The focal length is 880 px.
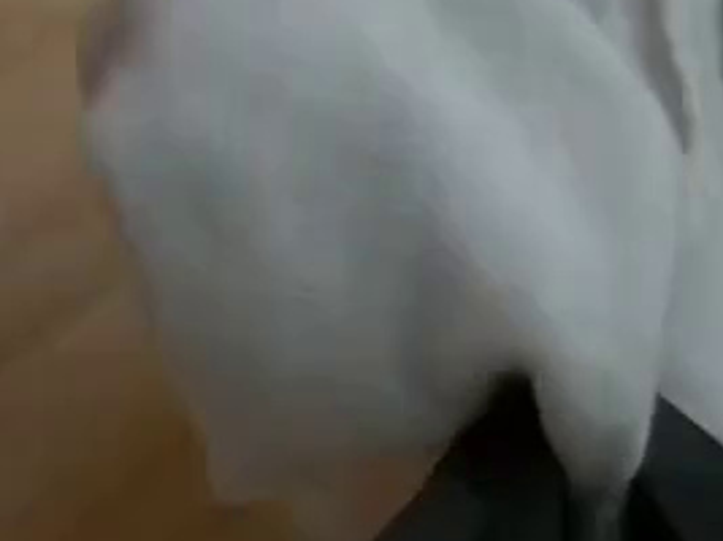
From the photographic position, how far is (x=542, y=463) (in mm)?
76

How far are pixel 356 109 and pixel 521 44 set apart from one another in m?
0.02

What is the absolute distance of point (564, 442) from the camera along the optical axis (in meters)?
0.08

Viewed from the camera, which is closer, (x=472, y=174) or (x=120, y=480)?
(x=472, y=174)

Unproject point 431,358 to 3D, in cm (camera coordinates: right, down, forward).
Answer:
(0.7, 0.9, 8.9)

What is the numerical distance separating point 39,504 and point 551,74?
145 millimetres

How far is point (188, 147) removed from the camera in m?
0.09

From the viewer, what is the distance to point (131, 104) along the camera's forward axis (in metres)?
0.10

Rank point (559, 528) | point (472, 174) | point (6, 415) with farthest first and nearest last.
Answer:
1. point (6, 415)
2. point (472, 174)
3. point (559, 528)

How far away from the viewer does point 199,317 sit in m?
0.10

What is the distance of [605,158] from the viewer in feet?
0.29

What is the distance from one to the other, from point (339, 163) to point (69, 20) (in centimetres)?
19.9

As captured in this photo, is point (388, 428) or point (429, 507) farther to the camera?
point (388, 428)

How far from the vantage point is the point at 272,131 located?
0.302ft

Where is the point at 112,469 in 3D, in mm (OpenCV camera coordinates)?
(-52, 43, 201)

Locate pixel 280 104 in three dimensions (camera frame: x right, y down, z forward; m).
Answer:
(-0.008, -0.017, 0.092)

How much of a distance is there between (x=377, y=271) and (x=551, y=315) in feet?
0.06

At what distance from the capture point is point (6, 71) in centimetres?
24.2

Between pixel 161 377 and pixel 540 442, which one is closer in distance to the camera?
pixel 540 442

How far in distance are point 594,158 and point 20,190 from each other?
17.3cm

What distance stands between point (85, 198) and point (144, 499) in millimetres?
78

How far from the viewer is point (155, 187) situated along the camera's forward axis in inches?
3.78

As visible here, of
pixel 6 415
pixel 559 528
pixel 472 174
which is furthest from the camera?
pixel 6 415
